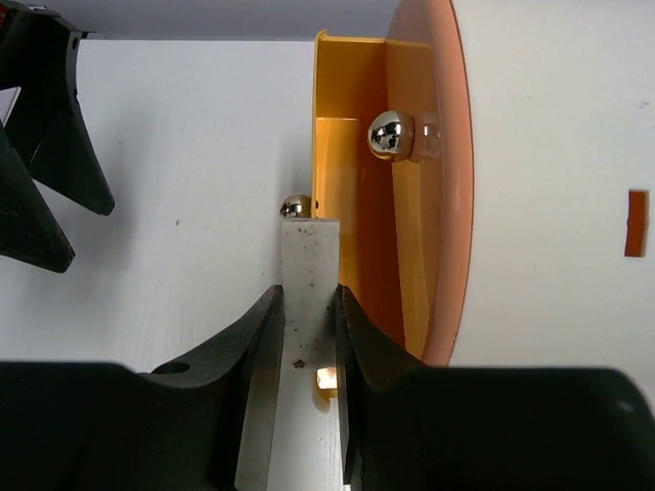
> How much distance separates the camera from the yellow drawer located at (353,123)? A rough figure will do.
300 millimetres.
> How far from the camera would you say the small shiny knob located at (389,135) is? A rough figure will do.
174 millimetres.
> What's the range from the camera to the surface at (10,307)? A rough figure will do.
357 millimetres.
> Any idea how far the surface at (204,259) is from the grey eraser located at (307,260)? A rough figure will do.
268 millimetres.
